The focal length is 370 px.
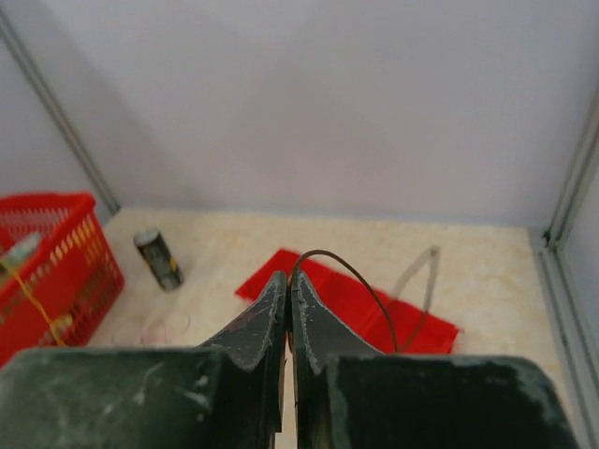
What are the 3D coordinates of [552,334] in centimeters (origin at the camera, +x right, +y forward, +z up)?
(42.0, 60.1, -17.7)

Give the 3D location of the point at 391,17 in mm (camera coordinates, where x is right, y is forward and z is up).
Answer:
(159, 624, 362)

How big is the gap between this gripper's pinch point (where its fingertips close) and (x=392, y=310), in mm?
526

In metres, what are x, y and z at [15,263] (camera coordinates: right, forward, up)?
(-0.596, 0.760, -0.075)

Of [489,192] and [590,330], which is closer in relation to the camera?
[590,330]

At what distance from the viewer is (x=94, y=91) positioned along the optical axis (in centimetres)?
90.1

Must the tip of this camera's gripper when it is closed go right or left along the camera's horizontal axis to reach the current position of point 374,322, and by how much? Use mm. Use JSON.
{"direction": "right", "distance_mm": 124}

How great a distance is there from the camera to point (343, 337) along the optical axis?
0.267ft

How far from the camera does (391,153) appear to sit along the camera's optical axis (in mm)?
789

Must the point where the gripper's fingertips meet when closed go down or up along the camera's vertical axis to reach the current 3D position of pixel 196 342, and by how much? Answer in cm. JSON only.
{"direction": "down", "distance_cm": 20.2}

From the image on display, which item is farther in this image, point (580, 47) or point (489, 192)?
point (489, 192)

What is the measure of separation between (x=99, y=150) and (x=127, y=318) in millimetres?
522

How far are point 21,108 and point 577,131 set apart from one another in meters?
1.211

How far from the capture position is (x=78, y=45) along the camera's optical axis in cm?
83.1

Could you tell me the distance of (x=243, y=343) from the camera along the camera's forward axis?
0.252 feet

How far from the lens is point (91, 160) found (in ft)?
3.466

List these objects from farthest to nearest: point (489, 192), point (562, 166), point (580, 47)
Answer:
1. point (489, 192)
2. point (562, 166)
3. point (580, 47)

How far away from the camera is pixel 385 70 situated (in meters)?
0.683

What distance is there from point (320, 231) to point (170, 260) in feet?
1.152

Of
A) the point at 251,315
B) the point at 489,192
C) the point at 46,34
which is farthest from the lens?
the point at 46,34

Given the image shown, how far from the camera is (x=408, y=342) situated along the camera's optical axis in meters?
0.623

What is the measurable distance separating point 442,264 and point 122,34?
0.838 metres

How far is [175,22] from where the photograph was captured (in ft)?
2.410

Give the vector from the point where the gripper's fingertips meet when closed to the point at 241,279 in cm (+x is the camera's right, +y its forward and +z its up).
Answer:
(-12.6, 66.7, -9.4)

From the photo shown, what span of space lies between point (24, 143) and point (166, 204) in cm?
37.2

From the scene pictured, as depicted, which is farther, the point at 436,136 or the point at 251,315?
the point at 436,136

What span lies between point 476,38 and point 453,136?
0.586 ft
